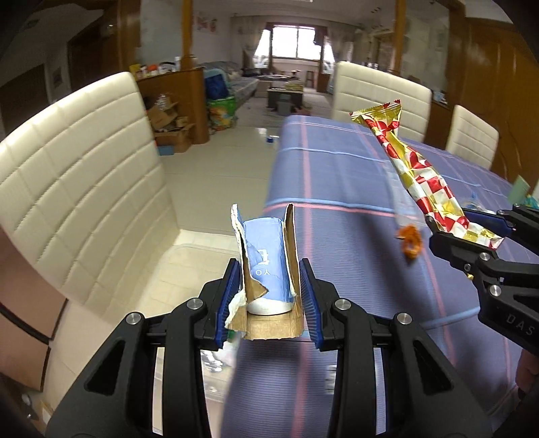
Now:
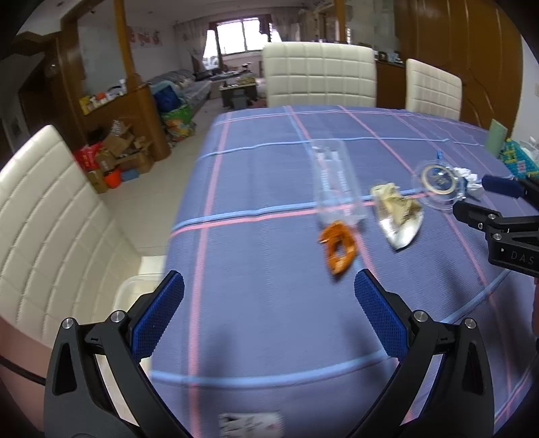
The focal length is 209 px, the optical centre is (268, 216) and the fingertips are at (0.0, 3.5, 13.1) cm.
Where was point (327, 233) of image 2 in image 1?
[404, 232]
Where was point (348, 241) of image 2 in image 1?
[417, 241]
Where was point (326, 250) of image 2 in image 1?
[401, 244]
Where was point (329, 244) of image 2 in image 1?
[404, 241]
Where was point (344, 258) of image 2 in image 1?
[414, 252]
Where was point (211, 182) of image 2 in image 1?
[305, 172]
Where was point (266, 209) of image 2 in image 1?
[356, 204]
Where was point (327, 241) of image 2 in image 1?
[404, 238]
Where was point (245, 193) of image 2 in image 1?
[336, 188]
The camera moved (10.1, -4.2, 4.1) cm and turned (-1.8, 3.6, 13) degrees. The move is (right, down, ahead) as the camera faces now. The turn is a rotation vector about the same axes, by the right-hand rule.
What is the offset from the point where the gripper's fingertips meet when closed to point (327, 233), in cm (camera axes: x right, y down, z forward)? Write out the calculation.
In image 1: (404, 232)
Lens distortion: too large to triangulate
Estimated depth ≈ 19.3 cm
Right of the camera ≈ 5.6 cm
Down from the camera ≈ 1.6 cm
Offset = (right, down, depth) − fingertips = (5.6, 1.6, 19.3) − (0.0, 3.5, 13.1) = (5.6, -1.9, 6.2) cm
Would closing now pinch that exact spot? no
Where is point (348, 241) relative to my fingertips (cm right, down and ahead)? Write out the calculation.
In image 1: (417, 241)
Lens distortion: too large to triangulate
Estimated depth ≈ 18.6 cm
Right of the camera ≈ 7.5 cm
Down from the camera ≈ 2.3 cm
Offset = (right, down, depth) − fingertips = (7.5, 2.3, 18.6) − (0.0, 3.5, 13.1) = (7.5, -1.2, 5.5) cm
Would closing now pinch that exact spot? no
